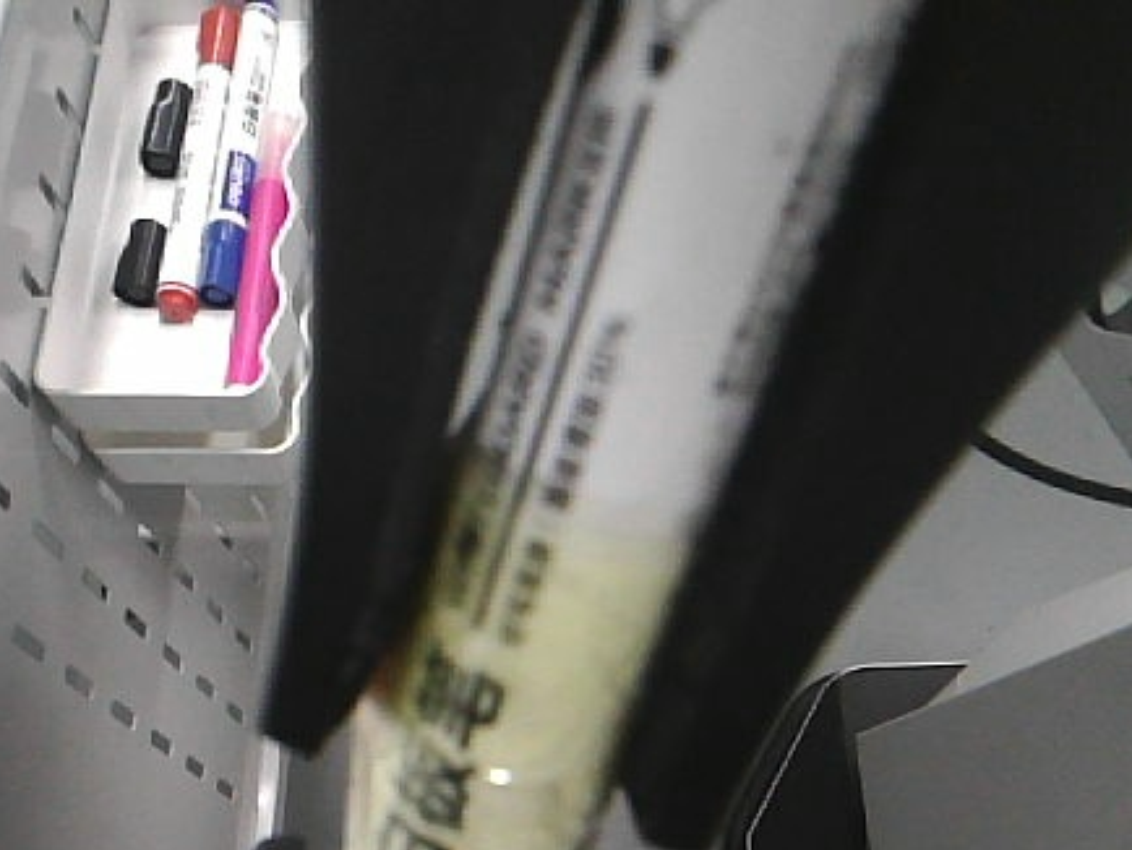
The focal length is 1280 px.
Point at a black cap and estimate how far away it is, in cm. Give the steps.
Location: (142, 254)
Opposite edges: (132, 303), (145, 221)
Size in pixels = sqrt((145 - 132)^2 + (303 - 221)^2) = 83 px
Actual size: about 3.3 cm
Depth = focal length * actual size / size in pixels = 1280 * 3.3 / 83 = 50.9 cm
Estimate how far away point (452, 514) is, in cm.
8.1
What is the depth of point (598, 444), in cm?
7.6
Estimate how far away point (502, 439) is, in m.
0.077
